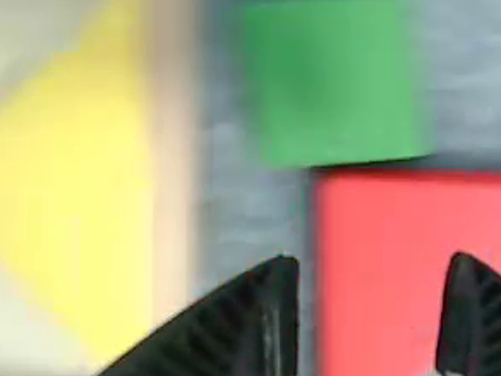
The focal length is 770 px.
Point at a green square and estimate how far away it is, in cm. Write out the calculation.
Pixel: (330, 57)
Edge pixels: (249, 90), (413, 70)
Size in the image = sqrt((413 - 249)^2 + (90 - 70)^2) = 165 px
Real size: about 3.4 cm
Distance from the camera = focal length * real size / size in the image = 770 * 3.4 / 165 = 15.9 cm
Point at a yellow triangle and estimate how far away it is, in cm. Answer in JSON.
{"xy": [47, 184], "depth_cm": 16.9}
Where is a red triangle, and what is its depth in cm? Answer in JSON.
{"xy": [390, 227], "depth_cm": 16.7}
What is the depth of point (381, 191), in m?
0.166
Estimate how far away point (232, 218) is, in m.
0.178
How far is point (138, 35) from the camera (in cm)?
16.1
